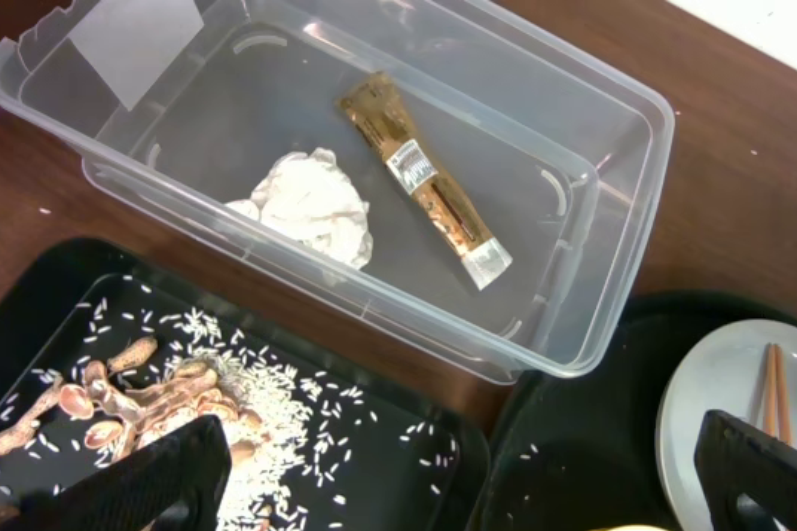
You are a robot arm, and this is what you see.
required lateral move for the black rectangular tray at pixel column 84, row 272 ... Left
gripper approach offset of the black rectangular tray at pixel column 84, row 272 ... 18.1 cm
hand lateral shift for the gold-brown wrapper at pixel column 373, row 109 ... 6.5 cm left
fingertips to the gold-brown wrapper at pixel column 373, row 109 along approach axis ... 28.2 cm
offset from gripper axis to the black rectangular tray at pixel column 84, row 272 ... 22.6 cm left, then 5.4 cm down
